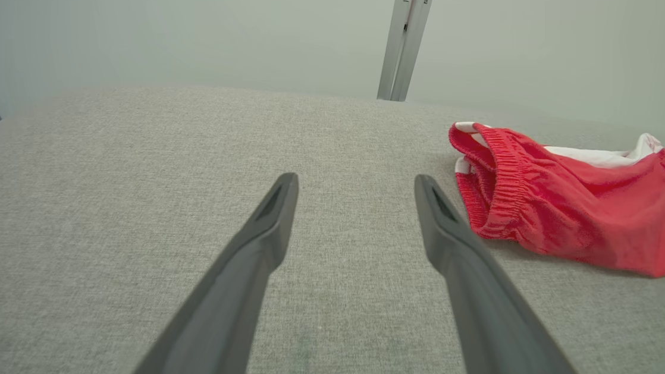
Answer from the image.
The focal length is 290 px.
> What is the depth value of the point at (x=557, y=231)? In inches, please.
7.5 in.
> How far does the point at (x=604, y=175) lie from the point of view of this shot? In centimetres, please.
22.0 cm.
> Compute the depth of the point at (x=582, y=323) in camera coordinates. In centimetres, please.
17.5 cm.
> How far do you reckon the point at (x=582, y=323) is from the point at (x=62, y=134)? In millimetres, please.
457 mm.
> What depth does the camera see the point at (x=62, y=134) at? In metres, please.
0.283 m.
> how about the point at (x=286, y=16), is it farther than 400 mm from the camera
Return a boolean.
True
